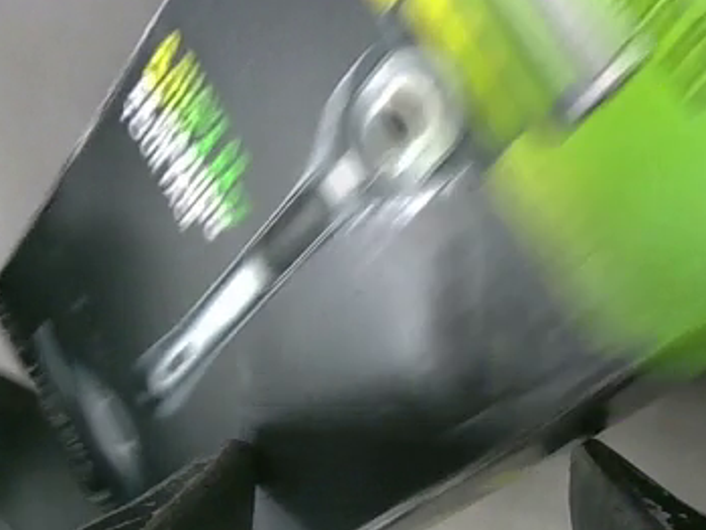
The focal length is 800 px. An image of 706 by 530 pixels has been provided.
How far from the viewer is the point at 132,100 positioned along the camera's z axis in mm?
152

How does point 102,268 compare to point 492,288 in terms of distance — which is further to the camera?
point 102,268

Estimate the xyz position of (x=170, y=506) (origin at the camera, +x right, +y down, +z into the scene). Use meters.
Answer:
(-0.024, 0.033, 0.106)

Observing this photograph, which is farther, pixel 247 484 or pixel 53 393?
pixel 53 393

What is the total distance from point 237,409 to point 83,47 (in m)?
0.156

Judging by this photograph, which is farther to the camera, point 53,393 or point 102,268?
point 53,393

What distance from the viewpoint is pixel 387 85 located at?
0.116 meters

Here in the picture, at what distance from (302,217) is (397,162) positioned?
0.067 feet

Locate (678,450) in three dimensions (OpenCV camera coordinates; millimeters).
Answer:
(64, 36, 148)

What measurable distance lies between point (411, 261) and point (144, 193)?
6.2 cm

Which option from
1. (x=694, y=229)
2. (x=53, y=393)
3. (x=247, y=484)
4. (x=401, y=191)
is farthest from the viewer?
(x=53, y=393)

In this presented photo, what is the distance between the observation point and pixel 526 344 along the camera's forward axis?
0.104 m

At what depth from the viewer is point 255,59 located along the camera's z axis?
132 millimetres

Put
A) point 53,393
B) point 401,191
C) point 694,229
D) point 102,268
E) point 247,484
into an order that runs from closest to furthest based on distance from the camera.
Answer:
point 694,229 < point 401,191 < point 247,484 < point 102,268 < point 53,393

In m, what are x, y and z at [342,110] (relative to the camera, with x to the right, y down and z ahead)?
(-0.001, -0.023, 0.122)

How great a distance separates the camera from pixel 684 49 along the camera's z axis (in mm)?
89

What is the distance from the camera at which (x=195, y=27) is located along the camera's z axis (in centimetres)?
14.0

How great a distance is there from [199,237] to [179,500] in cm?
5.2

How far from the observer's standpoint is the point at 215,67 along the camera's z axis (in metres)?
0.138

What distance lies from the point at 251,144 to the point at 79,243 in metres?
0.055

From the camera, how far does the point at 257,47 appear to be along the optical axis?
13.2cm

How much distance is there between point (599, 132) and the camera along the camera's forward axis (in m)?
0.095

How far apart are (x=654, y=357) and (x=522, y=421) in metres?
0.021
